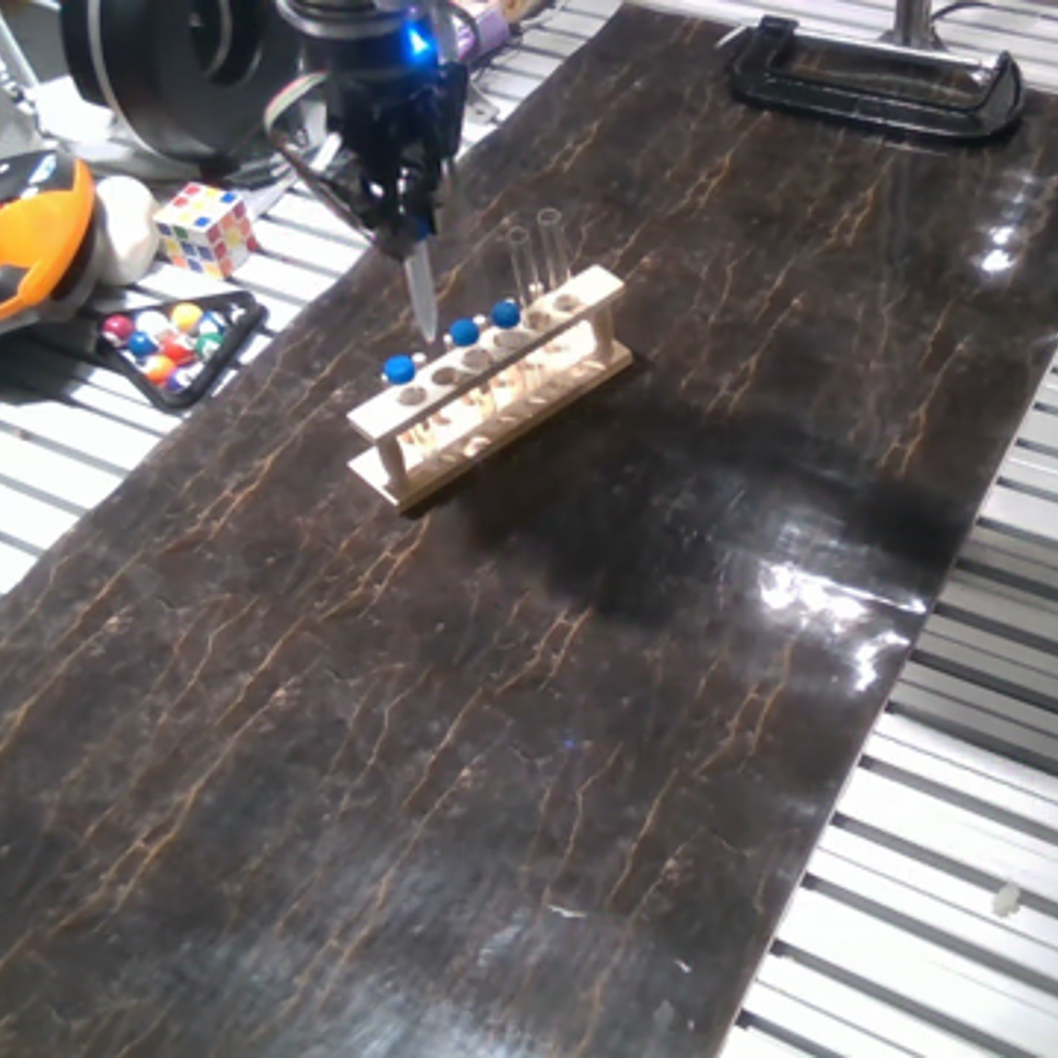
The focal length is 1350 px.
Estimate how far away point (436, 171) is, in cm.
86.2
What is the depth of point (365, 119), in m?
0.78
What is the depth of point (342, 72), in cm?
74.7
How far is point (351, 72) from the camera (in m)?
0.75
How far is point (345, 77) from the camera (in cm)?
75.0
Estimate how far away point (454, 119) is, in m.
0.85
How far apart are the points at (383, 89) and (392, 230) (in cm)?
11.7
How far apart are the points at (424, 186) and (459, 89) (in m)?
0.07
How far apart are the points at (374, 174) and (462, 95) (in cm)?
7.9
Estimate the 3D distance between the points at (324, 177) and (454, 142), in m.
0.11
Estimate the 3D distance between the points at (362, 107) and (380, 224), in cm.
9.6
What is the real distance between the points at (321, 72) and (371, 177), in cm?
8.0
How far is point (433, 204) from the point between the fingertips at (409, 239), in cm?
3.0
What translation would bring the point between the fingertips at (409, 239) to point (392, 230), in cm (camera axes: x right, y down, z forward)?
-0.4, 0.1, -3.3
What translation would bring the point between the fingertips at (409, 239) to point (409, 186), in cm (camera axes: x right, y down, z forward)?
0.3, -3.1, -1.5
